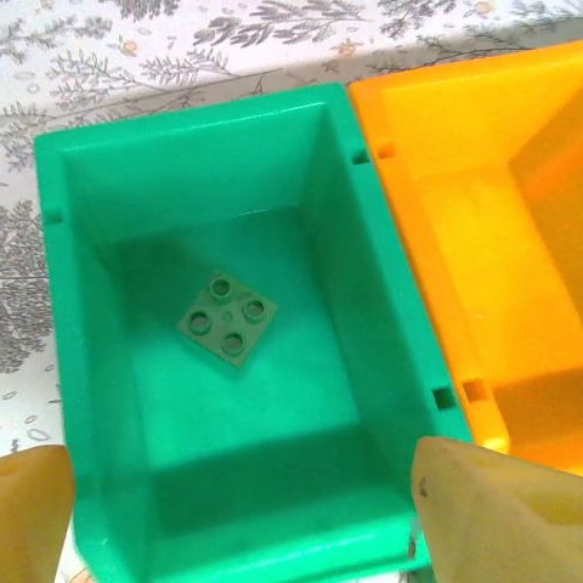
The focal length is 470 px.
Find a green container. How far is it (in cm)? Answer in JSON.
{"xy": [262, 470], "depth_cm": 21.0}
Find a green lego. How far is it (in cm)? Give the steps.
Location: (227, 318)
Opposite edges: (197, 298), (259, 338)
Apparent size = √((259 - 197)² + (338 - 298)²) = 74 px
Physical size ≈ 3.0 cm
Distance from the camera = focal length × physical size / apparent size = 470 × 3.0 / 74 = 19.1 cm
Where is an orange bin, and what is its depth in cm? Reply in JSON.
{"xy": [494, 151], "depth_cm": 24.2}
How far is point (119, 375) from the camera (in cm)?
19.0
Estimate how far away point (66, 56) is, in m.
0.28
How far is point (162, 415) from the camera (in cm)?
21.7
